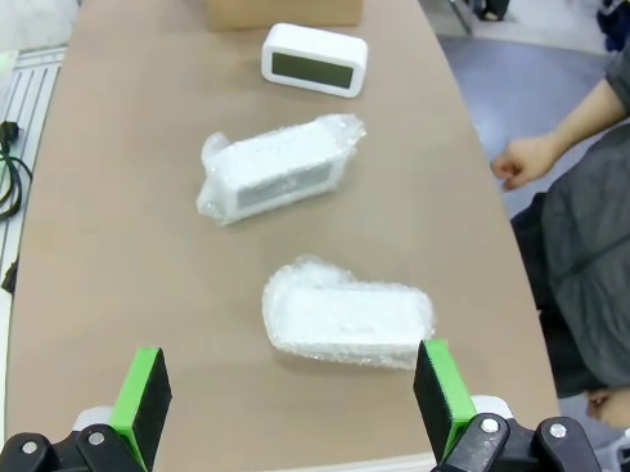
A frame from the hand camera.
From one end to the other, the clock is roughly 13.5 cm.
